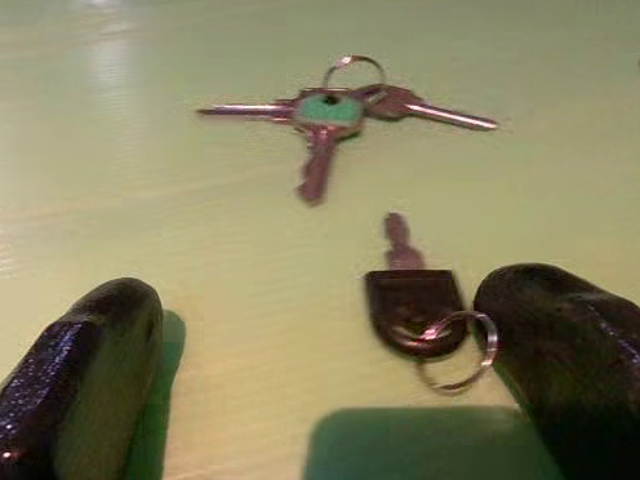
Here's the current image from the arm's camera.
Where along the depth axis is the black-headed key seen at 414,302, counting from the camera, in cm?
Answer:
Approximately 11.5 cm
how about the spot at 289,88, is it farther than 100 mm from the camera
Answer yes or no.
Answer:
Yes
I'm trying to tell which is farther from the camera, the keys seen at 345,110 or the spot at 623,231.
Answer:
The keys seen at 345,110
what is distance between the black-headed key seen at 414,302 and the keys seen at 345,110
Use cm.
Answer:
Approximately 8.2 cm
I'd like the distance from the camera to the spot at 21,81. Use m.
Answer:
Approximately 0.196 m
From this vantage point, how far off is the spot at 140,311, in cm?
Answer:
Approximately 9.2 cm
